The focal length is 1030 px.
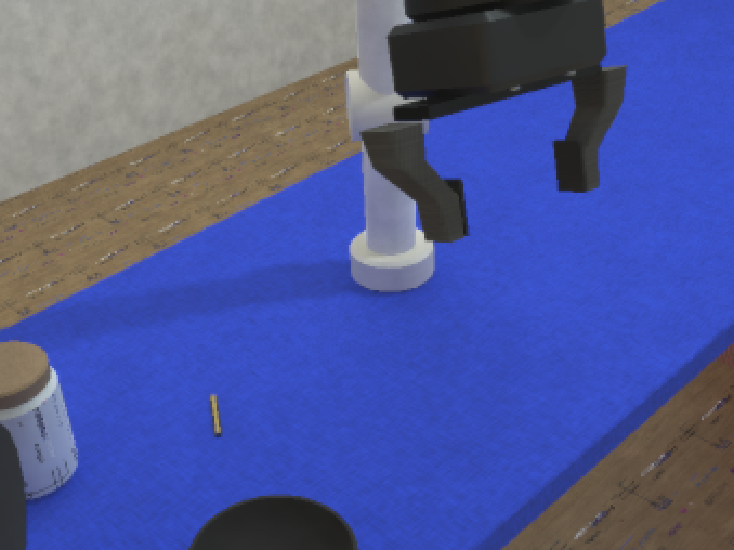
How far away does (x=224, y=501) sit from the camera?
77.6cm

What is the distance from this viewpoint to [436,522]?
0.750 metres

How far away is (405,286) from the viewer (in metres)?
1.013

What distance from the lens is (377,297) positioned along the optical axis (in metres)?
1.012

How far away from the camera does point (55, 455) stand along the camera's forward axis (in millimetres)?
775
